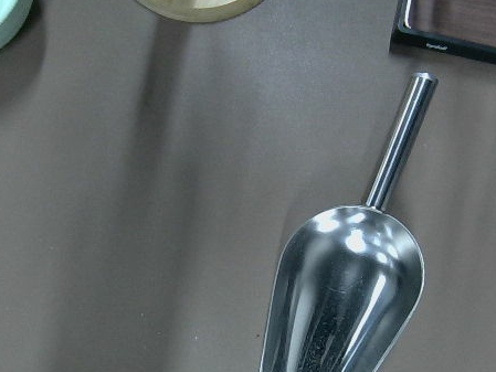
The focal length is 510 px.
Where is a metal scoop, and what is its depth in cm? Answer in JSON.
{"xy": [348, 285], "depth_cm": 35.6}
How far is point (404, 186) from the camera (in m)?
0.387
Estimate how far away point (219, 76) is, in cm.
38.7
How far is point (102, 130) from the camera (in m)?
0.382
